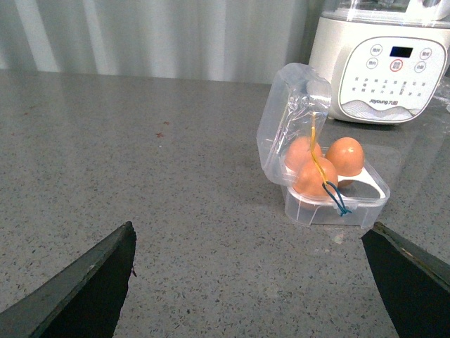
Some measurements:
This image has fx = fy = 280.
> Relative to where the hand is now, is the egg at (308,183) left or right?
right
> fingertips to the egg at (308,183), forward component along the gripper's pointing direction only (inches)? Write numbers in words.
six inches
